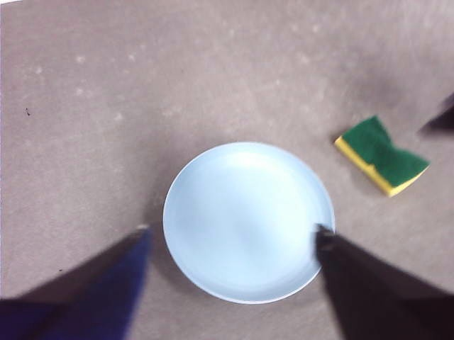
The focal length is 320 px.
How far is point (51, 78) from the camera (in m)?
0.504
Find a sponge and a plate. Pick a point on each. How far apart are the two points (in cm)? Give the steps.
Sponge: at (391, 166), depth ≈ 40.8 cm
Plate: at (245, 205), depth ≈ 40.8 cm
Gap across the image ≈ 19.1 cm
Depth gap = 40.8 - 40.8 = 0.0 cm
Straight-line distance = sqrt(gap across the image^2 + depth gap^2) = sqrt(19.1^2 + 0.0^2) = 19.1 cm
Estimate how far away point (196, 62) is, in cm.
53.6
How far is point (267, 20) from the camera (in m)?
0.600
